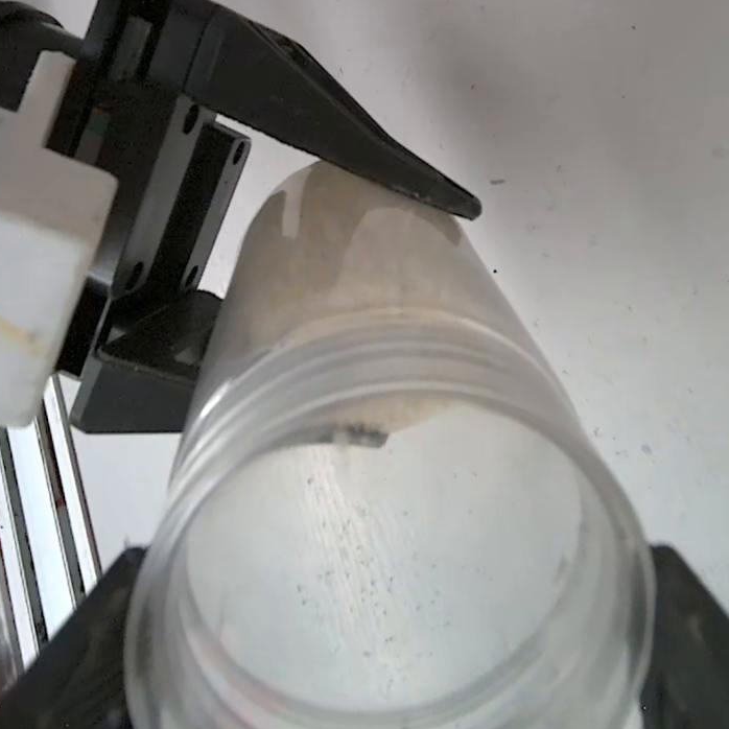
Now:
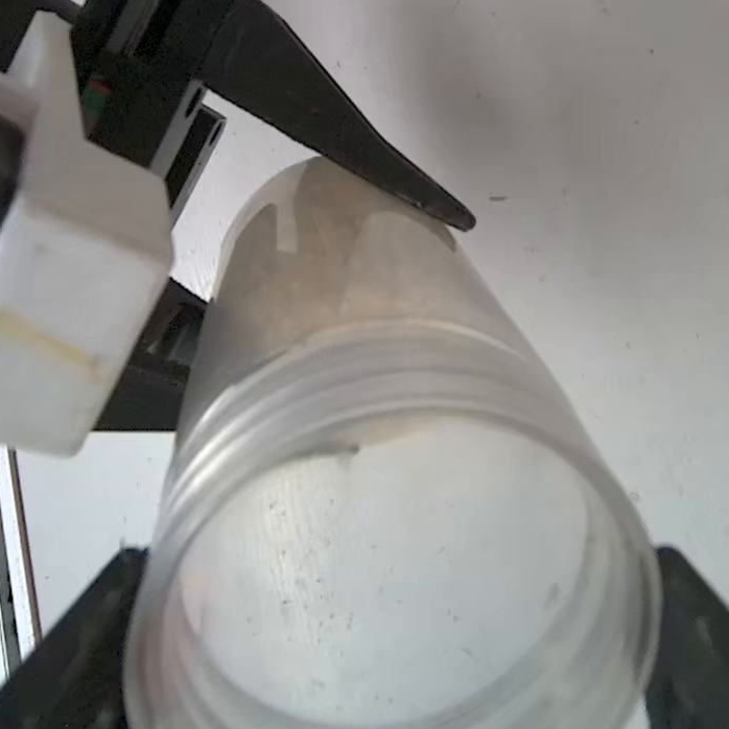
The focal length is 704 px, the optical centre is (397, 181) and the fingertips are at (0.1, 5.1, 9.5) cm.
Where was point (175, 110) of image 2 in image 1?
[169, 126]
